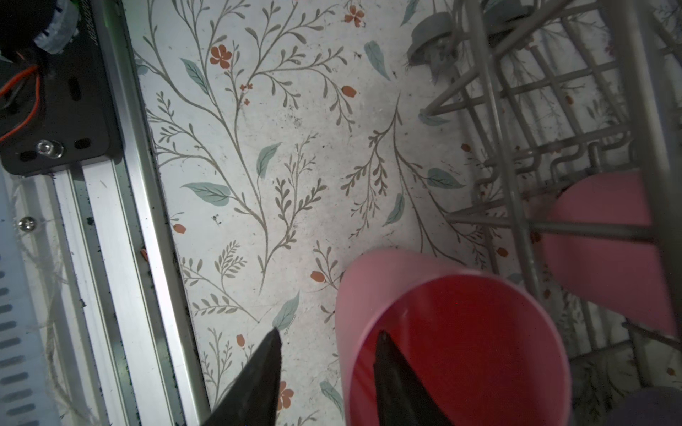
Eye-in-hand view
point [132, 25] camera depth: 6.7 in
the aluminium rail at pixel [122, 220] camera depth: 6.7 in
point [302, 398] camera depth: 7.0 in
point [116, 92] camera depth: 6.7 in
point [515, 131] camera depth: 7.5 in
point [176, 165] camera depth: 6.8 in
